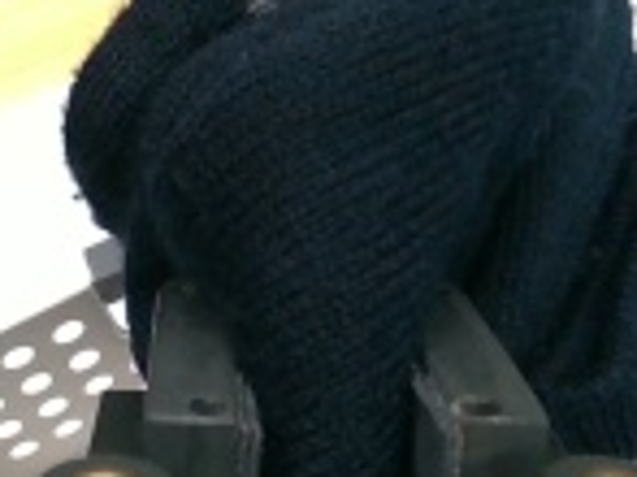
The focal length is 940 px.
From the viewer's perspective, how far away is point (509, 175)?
0.10 metres

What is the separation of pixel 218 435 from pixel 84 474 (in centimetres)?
1.2

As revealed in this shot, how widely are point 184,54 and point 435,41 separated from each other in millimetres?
25

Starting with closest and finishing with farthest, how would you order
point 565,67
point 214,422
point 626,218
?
point 214,422 < point 565,67 < point 626,218

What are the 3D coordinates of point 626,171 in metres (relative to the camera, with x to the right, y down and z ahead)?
(0.041, -0.009, 0.132)

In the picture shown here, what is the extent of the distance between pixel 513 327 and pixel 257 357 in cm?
3.4

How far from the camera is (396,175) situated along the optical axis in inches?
3.51

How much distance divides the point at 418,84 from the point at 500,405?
30 millimetres

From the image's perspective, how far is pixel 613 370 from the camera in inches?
4.33

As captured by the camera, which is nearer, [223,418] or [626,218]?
[223,418]

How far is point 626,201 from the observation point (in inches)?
5.11

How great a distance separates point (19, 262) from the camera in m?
0.33

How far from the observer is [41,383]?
0.25m

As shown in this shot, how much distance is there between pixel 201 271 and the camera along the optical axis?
0.09m

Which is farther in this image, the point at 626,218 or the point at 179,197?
the point at 626,218

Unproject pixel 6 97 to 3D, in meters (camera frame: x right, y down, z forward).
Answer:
(-0.134, -0.060, 0.393)

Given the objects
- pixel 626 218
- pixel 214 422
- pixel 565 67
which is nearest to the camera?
pixel 214 422

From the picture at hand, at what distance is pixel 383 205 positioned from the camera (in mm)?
88

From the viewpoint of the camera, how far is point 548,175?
0.11 metres

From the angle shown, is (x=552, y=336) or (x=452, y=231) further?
(x=552, y=336)

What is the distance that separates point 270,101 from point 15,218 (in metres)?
0.28

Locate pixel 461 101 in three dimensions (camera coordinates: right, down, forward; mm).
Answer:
(13, -13, 92)

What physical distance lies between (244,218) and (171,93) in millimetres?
16
